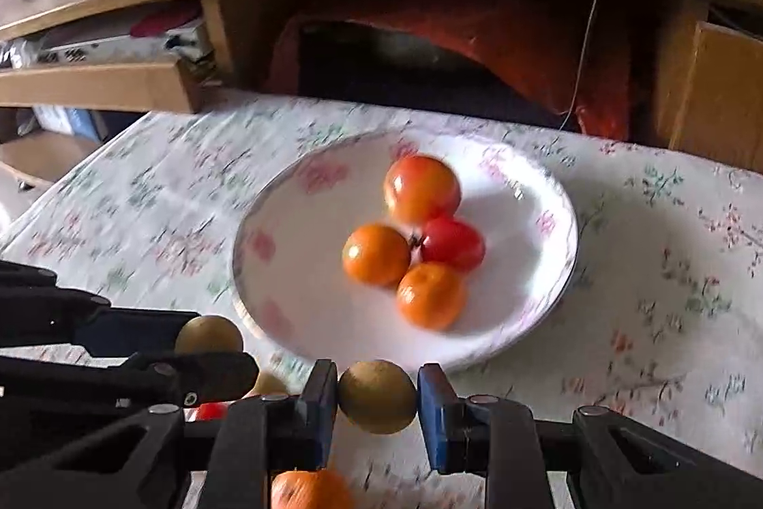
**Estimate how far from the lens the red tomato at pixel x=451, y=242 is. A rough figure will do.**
250 mm

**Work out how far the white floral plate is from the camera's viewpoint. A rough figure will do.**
265 mm

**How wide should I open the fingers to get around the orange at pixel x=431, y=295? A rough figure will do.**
32 mm

